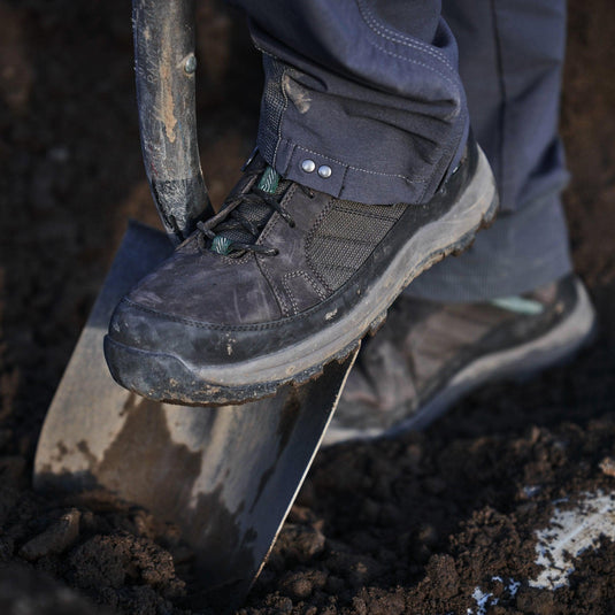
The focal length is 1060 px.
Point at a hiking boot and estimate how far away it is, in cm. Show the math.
Position in the image: (284, 284)
Opposite edges: (112, 367), (491, 184)
Apparent size = sqrt((491 - 112)^2 + (367 - 184)^2) = 421 px
Actual size ≈ 26.3 cm
Distance from the camera = focal length * actual size / apparent size = 1060 * 26.3 / 421 = 66.2 cm
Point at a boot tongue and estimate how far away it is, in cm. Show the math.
Position in the image: (250, 214)
Opposite edges: (220, 253), (279, 176)
Apparent size = sqrt((279 - 220)^2 + (253 - 176)^2) = 97 px
Actual size ≈ 6.2 cm
Distance from the camera = focal length * actual size / apparent size = 1060 * 6.2 / 97 = 67.8 cm
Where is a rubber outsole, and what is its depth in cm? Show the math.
Position in the image: (325, 341)
Opposite edges: (156, 400), (498, 204)
Apparent size = sqrt((498 - 156)^2 + (400 - 204)^2) = 394 px
Actual size ≈ 24.6 cm
Distance from the camera = focal length * actual size / apparent size = 1060 * 24.6 / 394 = 66.2 cm
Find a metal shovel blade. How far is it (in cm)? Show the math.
Position in the image: (183, 447)
Opposite edges: (76, 351), (279, 527)
Apparent size = sqrt((279 - 76)^2 + (527 - 351)^2) = 269 px
Actual size ≈ 19.3 cm
Distance from the camera = focal length * actual size / apparent size = 1060 * 19.3 / 269 = 76.1 cm
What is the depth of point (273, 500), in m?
0.712
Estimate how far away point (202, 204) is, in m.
0.691
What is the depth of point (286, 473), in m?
0.716
